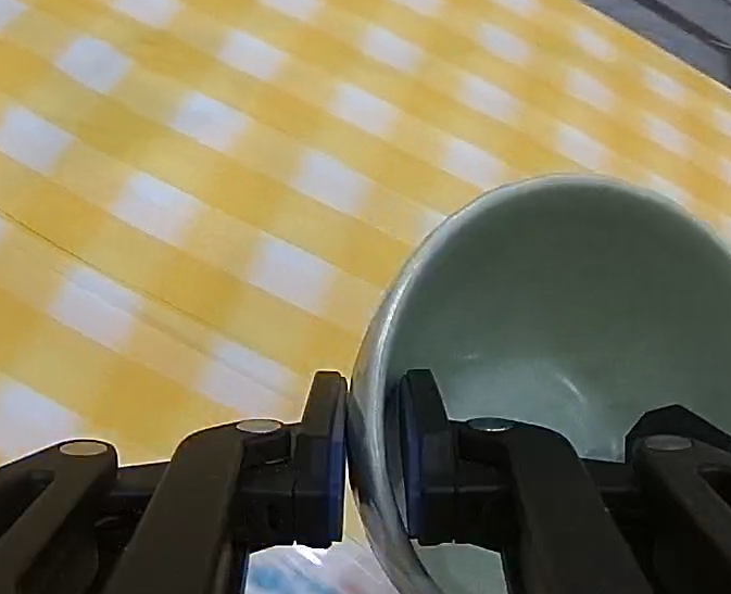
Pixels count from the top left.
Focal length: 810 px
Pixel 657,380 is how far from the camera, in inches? around 6.6 inches
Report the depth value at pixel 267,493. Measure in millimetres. around 98 millimetres
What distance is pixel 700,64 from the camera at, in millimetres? around 1338 millimetres
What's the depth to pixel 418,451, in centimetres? around 11.1 centimetres
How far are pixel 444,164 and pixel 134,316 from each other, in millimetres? around 176 millimetres
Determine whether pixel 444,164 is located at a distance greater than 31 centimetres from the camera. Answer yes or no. yes
